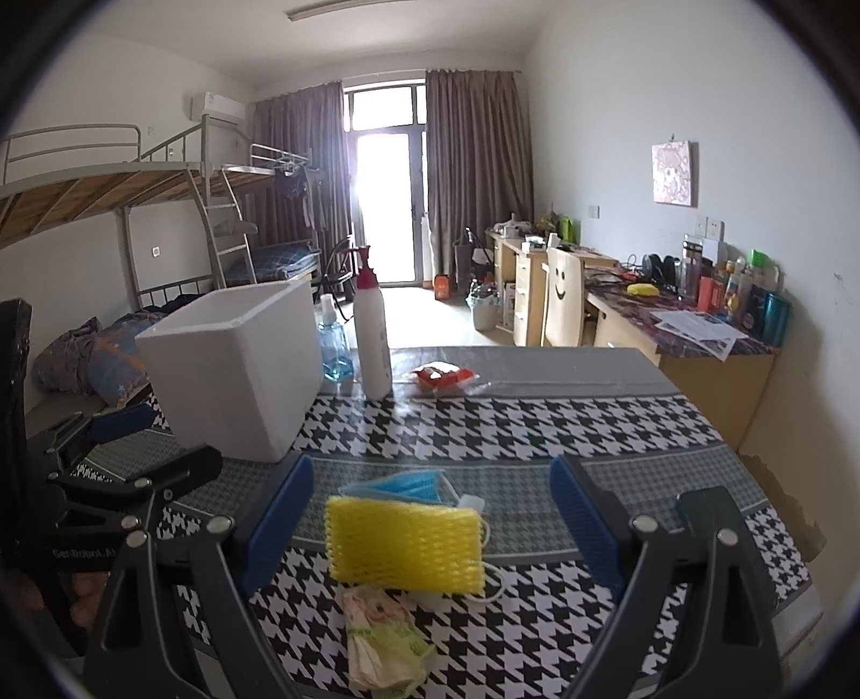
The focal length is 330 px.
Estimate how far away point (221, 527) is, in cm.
6.5
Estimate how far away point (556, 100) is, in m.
2.042
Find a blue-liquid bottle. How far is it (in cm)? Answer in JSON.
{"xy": [334, 350], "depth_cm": 47.7}
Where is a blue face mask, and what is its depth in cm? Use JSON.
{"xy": [403, 484], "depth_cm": 25.8}
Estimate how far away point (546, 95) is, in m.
2.223
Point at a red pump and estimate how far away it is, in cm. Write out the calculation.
Position in the image: (366, 279)
Opposite edges: (367, 246), (367, 289)
Span in pixels = 289 - 246 = 43 px
Actual span ≈ 5.2 cm
Depth = focal length × actual span / span in pixels = 330 × 5.2 / 43 = 39.9 cm
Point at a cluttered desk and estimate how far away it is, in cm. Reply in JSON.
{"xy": [694, 323], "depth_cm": 68.9}
